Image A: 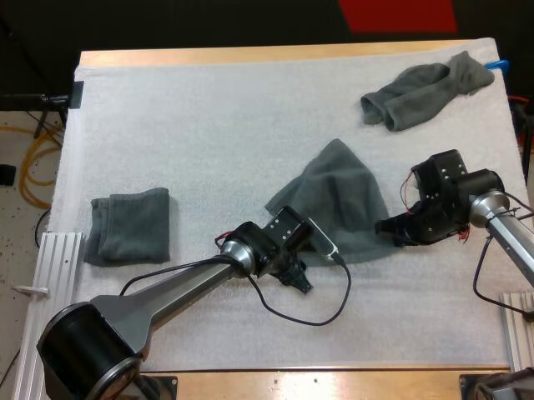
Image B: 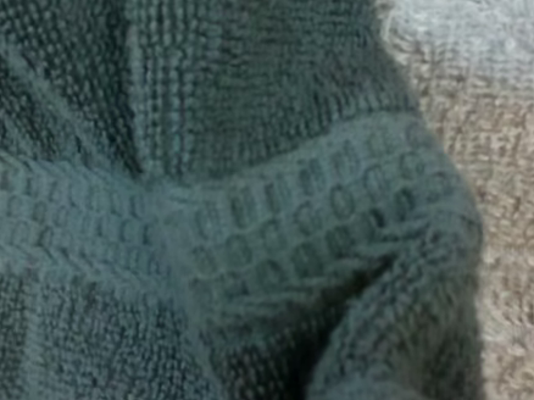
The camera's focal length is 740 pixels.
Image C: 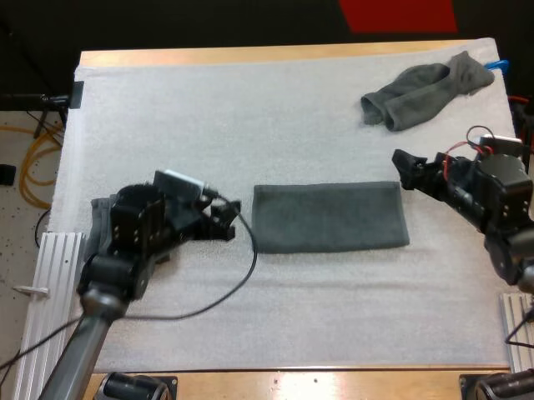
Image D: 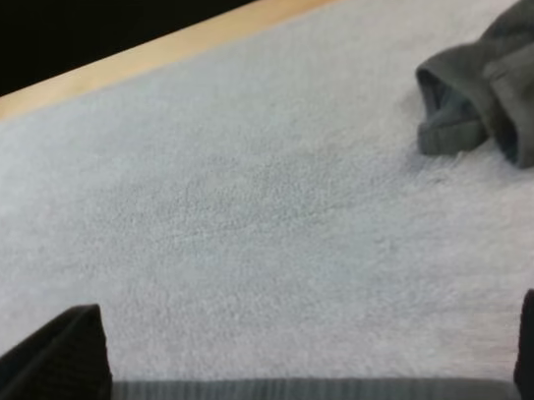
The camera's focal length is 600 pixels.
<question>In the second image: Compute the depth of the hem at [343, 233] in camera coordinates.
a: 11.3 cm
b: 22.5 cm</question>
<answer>a</answer>
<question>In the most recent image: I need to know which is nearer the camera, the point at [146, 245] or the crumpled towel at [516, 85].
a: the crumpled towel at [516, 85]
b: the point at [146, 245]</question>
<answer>a</answer>
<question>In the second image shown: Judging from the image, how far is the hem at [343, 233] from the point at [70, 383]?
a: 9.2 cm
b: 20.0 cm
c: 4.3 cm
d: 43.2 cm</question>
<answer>a</answer>
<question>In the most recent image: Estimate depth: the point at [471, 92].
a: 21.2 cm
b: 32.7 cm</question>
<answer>b</answer>
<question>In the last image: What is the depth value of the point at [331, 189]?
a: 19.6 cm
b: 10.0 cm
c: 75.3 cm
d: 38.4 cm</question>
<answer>d</answer>
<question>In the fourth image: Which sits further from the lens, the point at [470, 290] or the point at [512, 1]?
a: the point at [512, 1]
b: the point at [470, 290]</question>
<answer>a</answer>
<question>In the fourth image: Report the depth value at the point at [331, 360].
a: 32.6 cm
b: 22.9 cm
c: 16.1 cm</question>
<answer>a</answer>
